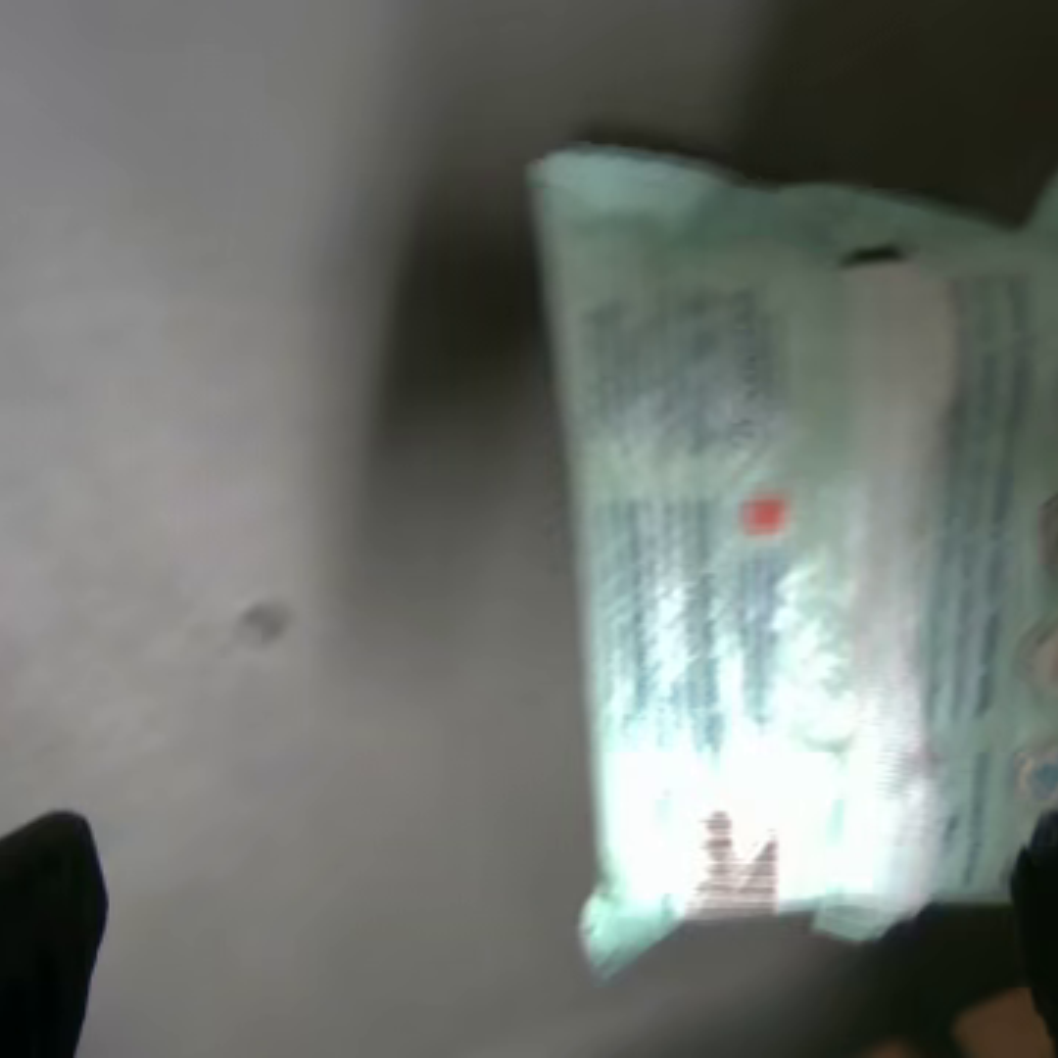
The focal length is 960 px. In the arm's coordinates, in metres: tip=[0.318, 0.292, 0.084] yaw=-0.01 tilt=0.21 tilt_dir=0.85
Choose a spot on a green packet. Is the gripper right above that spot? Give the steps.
Green packet: pixel (853, 357)
Spot straight below the gripper: (492, 630)
Gap right in the picture ≈ 0.043 m
Gap up in the picture ≈ 0.047 m
Picture right, in the arm's axes = (cos(yaw), sin(yaw)) = (cos(-0.01), sin(-0.01)) = (1.000, -0.010)
Picture up, in the arm's axes = (-sin(yaw), cos(yaw)) = (0.010, 1.000)
Move = gap right × picture right + gap up × picture up = 0.043 × (1.000, -0.010) + 0.047 × (0.010, 1.000) = (0.043, 0.047) m
Goal = tip + move = (0.318, 0.292) + (0.043, 0.047) = (0.361, 0.339) m
Distance to move = √(0.043² + 0.047²) = 0.064 m
Lined up (within 0.02 m)? 0.064 ≥ 0.02, so no
